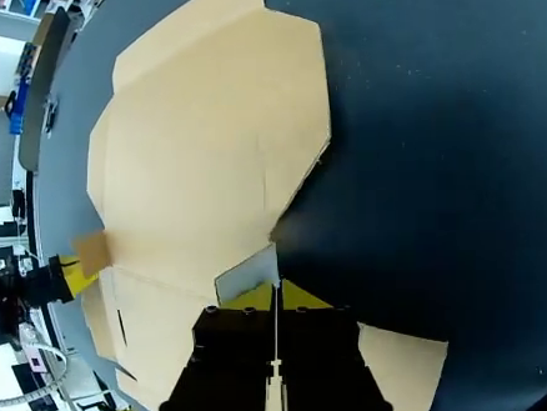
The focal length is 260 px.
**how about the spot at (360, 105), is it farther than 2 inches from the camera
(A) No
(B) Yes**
(B)

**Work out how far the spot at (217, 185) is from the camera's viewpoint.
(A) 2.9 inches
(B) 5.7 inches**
(B)

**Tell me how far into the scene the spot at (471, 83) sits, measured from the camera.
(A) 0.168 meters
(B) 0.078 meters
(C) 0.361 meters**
(B)

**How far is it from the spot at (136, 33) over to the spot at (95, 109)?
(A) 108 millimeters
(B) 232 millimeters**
(A)

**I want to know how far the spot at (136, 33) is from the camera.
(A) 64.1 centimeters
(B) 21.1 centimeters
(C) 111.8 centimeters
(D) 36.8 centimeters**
(B)

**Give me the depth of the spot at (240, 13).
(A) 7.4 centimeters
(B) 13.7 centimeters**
(B)

